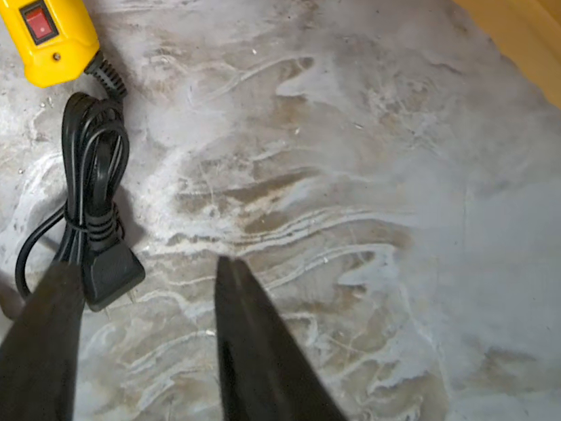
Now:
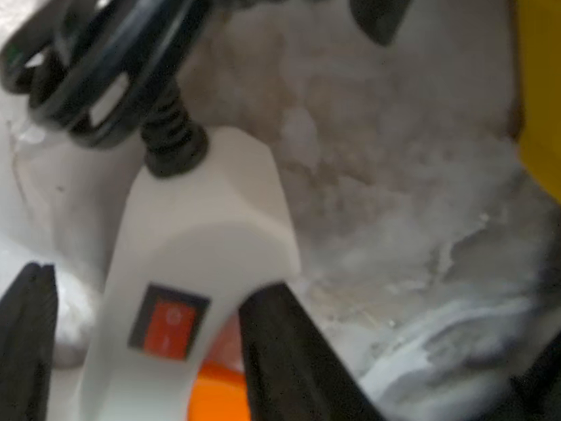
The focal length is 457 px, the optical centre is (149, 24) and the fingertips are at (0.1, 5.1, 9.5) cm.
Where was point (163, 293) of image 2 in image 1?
out of view
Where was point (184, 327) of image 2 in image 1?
out of view
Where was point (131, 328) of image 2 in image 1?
out of view
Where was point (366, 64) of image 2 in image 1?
out of view
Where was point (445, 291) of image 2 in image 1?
[39, 149]
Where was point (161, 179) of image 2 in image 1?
out of view
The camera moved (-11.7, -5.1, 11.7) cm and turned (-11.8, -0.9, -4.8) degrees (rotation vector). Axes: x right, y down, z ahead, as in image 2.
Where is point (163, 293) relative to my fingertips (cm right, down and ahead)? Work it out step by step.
In image 1: out of view, so can't triangulate
Depth ≈ 7.3 cm
Right of the camera ≈ 0.2 cm
Down from the camera ≈ 4.0 cm
Offset = (right, down, depth) - fingertips = (0.2, 4.0, 7.3) - (0.1, 5.1, 9.5) = (0.1, -1.1, -2.2) cm
Is that point where the fingertips would close? no
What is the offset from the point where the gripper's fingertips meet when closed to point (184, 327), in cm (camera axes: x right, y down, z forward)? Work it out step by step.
In image 1: out of view, so can't triangulate
Depth ≈ 7.6 cm
Right of the camera ≈ 0.6 cm
Down from the camera ≈ 4.7 cm
Offset = (right, down, depth) - fingertips = (0.6, 4.7, 7.6) - (0.1, 5.1, 9.5) = (0.5, -0.4, -1.9) cm
Is that point where the fingertips would close? maybe
